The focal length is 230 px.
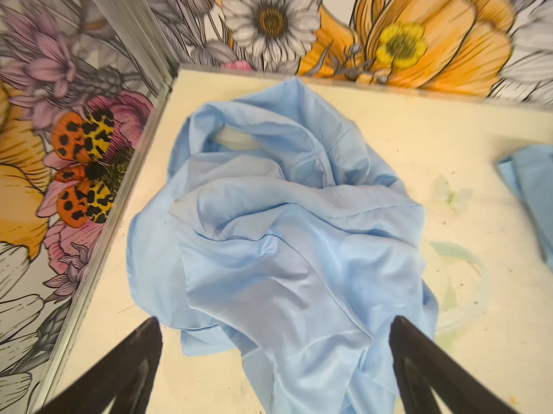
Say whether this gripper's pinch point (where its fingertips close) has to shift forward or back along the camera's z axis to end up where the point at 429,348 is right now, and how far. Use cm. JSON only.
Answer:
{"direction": "back", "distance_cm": 2.0}

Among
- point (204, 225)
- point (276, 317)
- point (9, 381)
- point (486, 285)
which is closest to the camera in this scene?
point (276, 317)

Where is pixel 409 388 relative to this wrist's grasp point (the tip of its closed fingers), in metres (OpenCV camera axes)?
(0.048, 0.013, -0.011)

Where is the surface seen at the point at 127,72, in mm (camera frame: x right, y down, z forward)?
(-223, -189, 343)

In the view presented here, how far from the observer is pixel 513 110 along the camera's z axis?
296 mm

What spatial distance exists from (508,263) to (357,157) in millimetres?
193

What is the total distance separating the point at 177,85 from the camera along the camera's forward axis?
1.170 feet

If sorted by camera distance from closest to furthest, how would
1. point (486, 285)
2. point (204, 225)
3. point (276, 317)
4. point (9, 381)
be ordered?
point (276, 317) → point (204, 225) → point (486, 285) → point (9, 381)

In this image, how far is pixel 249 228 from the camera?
197mm

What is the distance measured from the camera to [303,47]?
12.63 inches

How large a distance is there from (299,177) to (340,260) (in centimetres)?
9.2

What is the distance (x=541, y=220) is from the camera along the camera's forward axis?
9.57 inches

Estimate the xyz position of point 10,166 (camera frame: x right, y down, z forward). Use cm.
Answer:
(-26.7, -3.8, 23.2)

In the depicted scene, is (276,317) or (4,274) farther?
(4,274)

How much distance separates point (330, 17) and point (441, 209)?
9.96 inches

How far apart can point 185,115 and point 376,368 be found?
361 millimetres

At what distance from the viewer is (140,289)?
254mm

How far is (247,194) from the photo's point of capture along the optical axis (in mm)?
200

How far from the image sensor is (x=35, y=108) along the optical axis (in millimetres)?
241

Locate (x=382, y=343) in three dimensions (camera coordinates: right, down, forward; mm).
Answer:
(88, 106, 197)

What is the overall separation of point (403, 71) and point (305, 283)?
0.310 meters

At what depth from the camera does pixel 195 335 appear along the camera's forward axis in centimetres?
23.7

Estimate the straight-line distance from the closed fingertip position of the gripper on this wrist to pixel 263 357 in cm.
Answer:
7.7

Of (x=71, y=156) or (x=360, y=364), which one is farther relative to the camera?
(x=71, y=156)

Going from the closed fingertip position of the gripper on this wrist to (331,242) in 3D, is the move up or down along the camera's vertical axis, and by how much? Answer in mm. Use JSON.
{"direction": "up", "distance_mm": 20}

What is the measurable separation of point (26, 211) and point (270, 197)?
0.271m

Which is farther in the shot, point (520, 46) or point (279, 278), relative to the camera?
point (520, 46)
